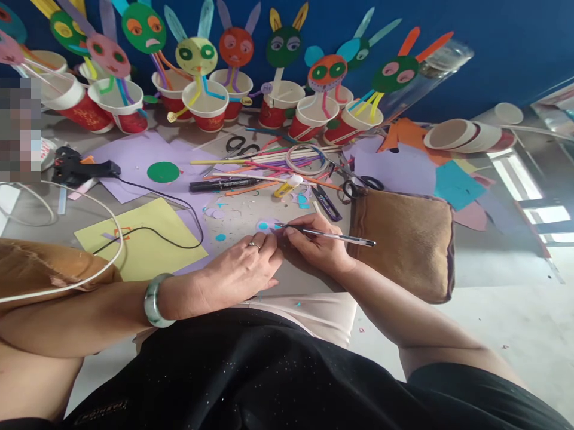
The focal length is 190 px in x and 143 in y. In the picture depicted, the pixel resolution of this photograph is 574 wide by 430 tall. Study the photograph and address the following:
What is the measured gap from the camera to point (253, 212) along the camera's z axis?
0.331 m

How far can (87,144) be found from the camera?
0.249 m

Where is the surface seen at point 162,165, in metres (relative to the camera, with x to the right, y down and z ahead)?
(-0.216, -0.118, 0.291)

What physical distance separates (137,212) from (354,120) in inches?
17.03

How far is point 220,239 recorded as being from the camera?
29.3 centimetres

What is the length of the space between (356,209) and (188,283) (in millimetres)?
333

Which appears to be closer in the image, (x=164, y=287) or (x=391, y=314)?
(x=164, y=287)

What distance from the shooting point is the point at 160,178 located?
0.283 meters

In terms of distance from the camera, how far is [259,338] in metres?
0.218

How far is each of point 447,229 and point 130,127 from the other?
589 millimetres

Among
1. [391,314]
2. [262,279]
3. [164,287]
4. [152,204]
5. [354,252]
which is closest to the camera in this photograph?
[164,287]

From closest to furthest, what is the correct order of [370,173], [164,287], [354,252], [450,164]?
1. [164,287]
2. [354,252]
3. [370,173]
4. [450,164]

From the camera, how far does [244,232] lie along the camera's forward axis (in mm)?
313

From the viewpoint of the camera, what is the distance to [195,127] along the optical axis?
0.346 metres

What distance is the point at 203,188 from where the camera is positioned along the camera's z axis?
0.299m

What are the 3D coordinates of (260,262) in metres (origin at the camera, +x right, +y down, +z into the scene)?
(-0.034, 0.079, 0.240)

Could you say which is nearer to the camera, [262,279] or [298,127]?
[262,279]

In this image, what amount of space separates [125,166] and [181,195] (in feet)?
0.384

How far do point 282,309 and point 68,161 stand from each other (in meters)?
0.550

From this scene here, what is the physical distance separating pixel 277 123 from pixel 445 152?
434 mm

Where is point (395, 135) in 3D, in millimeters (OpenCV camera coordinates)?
(234, -241, 522)

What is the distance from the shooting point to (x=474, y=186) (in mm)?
551

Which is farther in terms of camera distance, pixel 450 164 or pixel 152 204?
pixel 450 164
